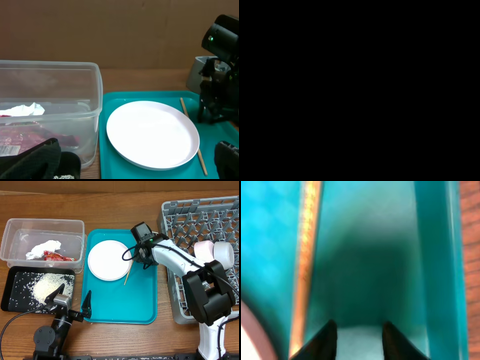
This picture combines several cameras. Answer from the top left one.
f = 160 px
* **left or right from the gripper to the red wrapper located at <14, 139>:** left
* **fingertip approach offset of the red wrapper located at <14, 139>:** 8 cm
